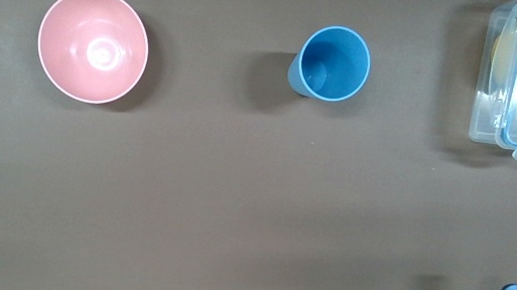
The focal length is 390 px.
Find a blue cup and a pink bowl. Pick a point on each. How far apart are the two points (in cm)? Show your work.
Blue cup: at (330, 69), depth ≈ 53.4 cm
Pink bowl: at (93, 39), depth ≈ 51.5 cm
Difference across the image ≈ 32.2 cm
Depth difference = 53.4 - 51.5 = 1.9 cm
Total distance = √(difference across the image² + depth difference²) = √(32.2² + 1.9²) = 32.3 cm
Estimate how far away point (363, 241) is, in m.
0.59
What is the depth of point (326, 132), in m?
0.56
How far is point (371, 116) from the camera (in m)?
0.56
